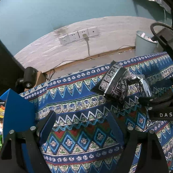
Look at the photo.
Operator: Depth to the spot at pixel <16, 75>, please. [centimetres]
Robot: 57.4
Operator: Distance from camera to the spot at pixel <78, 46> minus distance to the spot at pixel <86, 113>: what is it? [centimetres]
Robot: 51.0
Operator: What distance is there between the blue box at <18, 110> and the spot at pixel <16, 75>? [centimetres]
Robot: 68.5
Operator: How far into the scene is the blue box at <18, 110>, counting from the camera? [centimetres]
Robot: 14.6
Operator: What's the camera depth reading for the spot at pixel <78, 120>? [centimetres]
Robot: 17.4
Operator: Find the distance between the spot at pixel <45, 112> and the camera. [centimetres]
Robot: 18.7
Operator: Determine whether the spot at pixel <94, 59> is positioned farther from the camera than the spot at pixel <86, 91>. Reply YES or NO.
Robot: YES.
